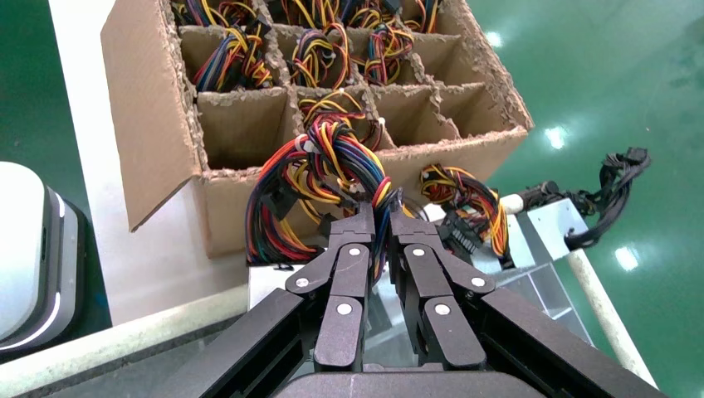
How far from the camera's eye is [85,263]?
1.129 metres

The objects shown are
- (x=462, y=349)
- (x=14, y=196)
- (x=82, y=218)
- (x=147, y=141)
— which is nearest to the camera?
(x=462, y=349)

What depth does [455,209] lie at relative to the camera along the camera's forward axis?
0.389 meters

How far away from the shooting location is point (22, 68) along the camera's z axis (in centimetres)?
126.4

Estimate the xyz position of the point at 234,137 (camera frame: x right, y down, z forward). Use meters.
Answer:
(-0.129, -0.071, 0.389)

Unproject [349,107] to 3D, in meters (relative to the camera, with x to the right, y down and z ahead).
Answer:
(-0.006, -0.107, 0.403)

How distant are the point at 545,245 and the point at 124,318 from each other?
1.732ft

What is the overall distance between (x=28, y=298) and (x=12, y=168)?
1.087 ft

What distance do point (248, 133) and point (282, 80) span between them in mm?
68

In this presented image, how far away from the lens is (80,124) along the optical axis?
55.0cm

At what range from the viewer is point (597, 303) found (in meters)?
0.515

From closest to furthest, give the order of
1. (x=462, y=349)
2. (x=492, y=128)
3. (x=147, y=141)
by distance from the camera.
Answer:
(x=462, y=349) → (x=147, y=141) → (x=492, y=128)

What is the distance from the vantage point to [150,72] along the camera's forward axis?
32.9 centimetres

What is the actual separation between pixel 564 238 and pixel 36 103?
1624mm

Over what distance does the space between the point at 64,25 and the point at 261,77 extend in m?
0.492

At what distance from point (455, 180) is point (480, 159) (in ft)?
0.253

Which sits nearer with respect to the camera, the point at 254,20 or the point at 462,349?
the point at 462,349

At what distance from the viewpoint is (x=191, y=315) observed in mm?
341

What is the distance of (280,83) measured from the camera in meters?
0.373

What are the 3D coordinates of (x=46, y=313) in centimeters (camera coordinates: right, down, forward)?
(-76.4, 27.6, 89.0)

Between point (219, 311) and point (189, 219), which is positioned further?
point (189, 219)

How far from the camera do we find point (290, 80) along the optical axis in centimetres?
37.9

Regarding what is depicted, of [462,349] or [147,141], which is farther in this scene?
[147,141]
